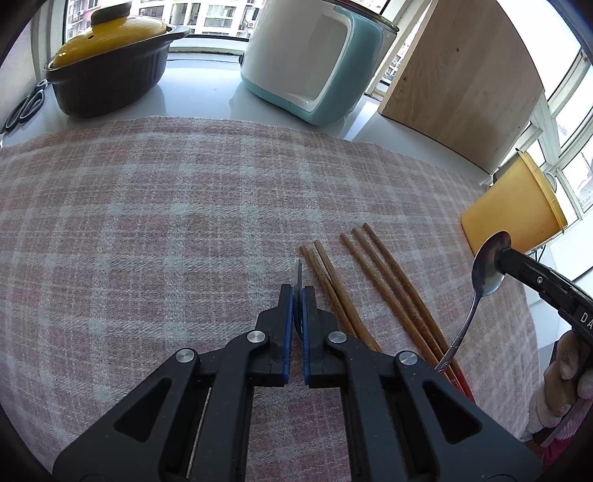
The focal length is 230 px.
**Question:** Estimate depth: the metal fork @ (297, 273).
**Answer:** about 5.3 inches

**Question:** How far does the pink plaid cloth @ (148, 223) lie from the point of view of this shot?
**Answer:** about 4.8 inches

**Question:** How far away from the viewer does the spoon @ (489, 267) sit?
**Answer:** about 5.0 inches

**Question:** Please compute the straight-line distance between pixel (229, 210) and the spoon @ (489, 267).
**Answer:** about 7.8 inches

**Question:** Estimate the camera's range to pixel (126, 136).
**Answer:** about 5.7 inches

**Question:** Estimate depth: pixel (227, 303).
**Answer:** about 4.6 inches

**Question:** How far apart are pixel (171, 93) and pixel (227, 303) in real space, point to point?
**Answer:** about 9.5 inches

